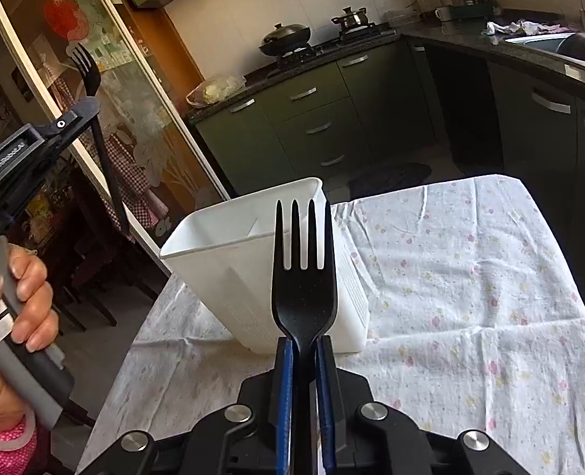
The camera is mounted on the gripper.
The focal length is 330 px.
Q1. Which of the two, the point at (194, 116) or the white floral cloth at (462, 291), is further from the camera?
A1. The point at (194, 116)

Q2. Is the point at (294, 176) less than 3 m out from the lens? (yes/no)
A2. Yes

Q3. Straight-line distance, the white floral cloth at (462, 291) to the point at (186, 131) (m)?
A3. 1.75 m

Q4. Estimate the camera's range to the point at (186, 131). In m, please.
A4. 1.72 m

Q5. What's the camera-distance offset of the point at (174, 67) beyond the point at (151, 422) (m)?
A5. 1.47 m

